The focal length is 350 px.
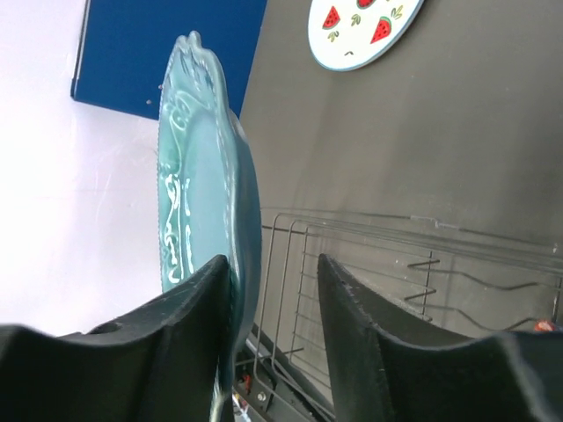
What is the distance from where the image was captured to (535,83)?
0.315 m

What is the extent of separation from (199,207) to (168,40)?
497 mm

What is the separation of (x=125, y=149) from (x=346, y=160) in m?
0.462

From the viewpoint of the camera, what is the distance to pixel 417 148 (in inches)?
15.83

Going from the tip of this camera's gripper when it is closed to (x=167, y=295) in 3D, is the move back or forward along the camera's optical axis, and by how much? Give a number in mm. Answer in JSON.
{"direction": "back", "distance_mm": 53}

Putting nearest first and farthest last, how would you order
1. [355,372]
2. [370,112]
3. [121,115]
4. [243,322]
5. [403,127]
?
[355,372]
[243,322]
[403,127]
[370,112]
[121,115]

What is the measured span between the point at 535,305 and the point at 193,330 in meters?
0.331

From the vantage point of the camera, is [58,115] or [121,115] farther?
[121,115]

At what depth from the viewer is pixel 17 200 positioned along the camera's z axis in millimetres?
619

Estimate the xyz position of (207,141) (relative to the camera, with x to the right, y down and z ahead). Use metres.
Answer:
(-0.046, -0.044, 0.211)

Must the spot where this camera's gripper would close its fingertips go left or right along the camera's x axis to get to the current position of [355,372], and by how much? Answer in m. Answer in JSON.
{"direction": "right", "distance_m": 0.021}

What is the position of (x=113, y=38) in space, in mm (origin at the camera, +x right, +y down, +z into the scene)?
(-271, -285, 552)

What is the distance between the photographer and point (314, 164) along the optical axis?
1.757 feet

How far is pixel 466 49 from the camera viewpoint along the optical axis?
36.6 cm

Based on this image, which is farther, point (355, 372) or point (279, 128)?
point (279, 128)

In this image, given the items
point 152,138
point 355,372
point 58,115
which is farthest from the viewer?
point 152,138

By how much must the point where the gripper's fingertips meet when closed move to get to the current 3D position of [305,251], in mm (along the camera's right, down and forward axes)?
(41, 39, 386)

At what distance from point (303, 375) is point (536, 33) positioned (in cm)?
50.5

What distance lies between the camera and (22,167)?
0.608m

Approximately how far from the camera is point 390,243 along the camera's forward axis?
421 millimetres

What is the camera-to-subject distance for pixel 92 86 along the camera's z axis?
56.2 centimetres

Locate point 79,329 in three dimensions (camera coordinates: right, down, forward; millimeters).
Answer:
(-454, 260, 767)

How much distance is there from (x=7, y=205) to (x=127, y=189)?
0.204 meters

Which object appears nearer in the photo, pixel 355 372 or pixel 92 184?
pixel 355 372

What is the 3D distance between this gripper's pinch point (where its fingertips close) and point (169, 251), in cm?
14.8

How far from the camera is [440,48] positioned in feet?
1.278

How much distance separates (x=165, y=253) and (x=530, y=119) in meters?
0.347
